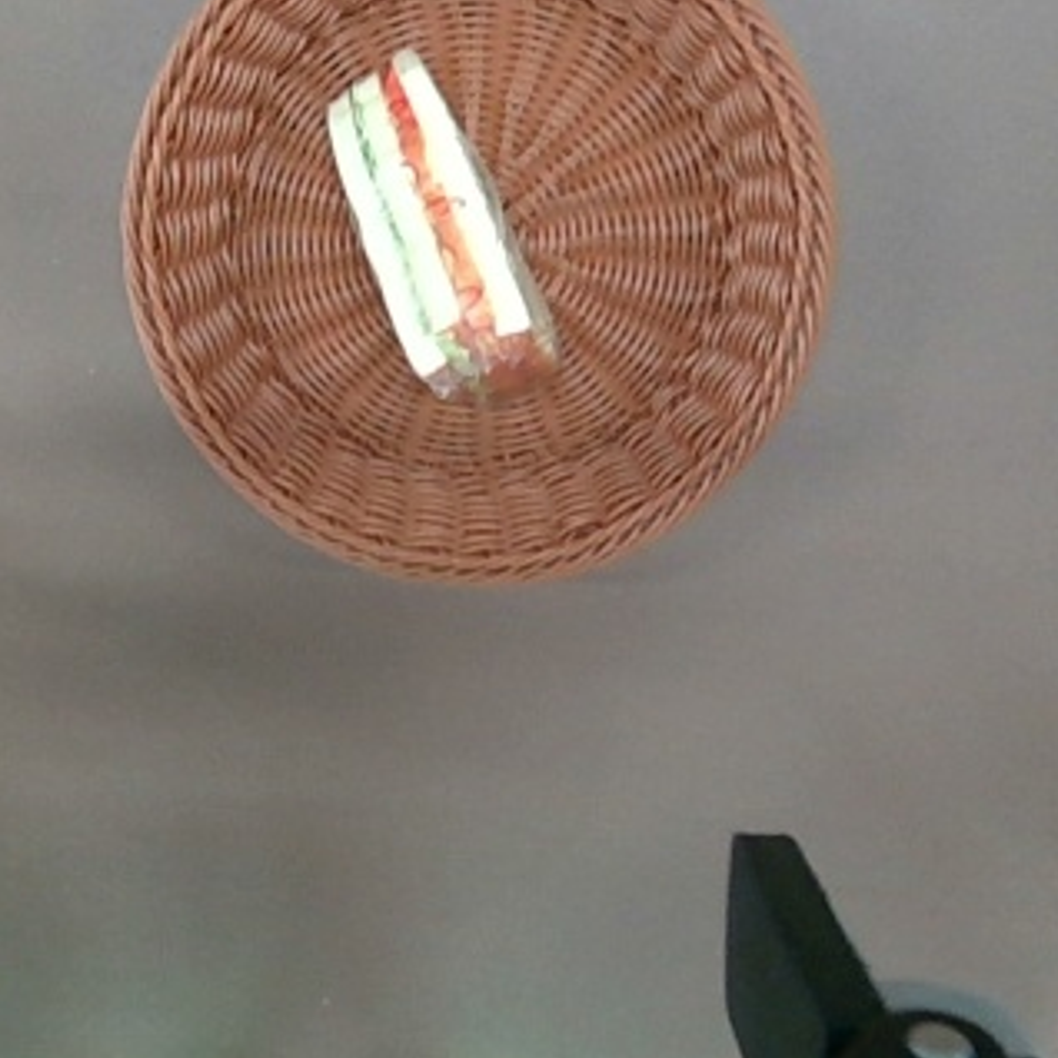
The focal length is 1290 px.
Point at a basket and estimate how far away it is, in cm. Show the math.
Location: (627, 91)
Opposite edges: (128, 226), (833, 226)
Size in pixels = 833 - 128 = 705 px
Actual size ≈ 29.0 cm
Distance from the camera = focal length * actual size / size in pixels = 1290 * 29.0 / 705 = 53.1 cm
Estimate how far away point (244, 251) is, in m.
0.579
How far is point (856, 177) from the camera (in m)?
0.576
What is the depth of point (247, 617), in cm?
63.4
